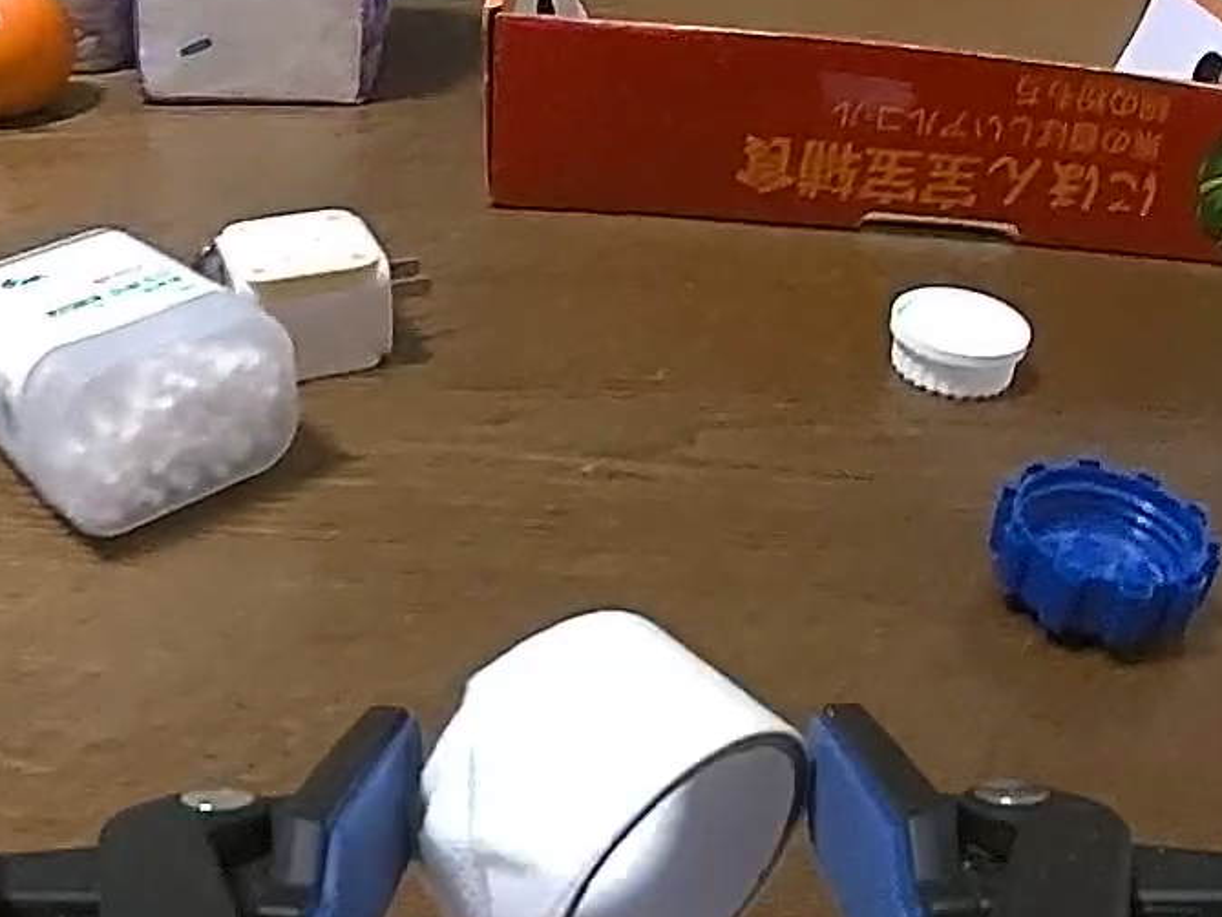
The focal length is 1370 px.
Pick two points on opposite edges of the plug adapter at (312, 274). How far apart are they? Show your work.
Actual size ≈ 5.3 cm
Edges: (264, 216), (382, 360)
Apparent size = sqrt((382 - 264)^2 + (360 - 216)^2) = 186 px
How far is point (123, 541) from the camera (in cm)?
30.2
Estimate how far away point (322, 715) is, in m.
0.261
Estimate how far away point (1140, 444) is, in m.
0.369
